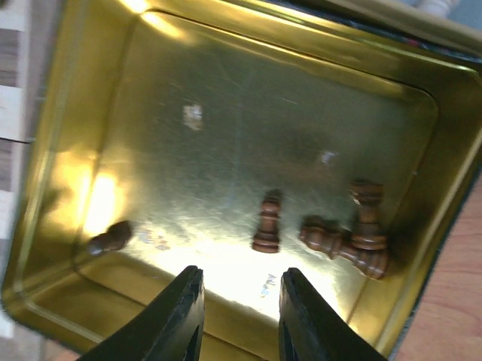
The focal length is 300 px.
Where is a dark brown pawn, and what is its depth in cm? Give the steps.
Location: (372, 262)
Opposite edges: (300, 234), (387, 267)
Apparent size = √((387 - 300)² + (267 - 234)²) = 93 px
True size ≈ 4.3 cm
Distance from the camera = focal length · true size / apparent size = 300 · 4.3 / 93 = 13.9 cm
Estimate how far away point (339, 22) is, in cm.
9.9
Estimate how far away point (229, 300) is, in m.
0.172
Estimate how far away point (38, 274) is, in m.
0.160
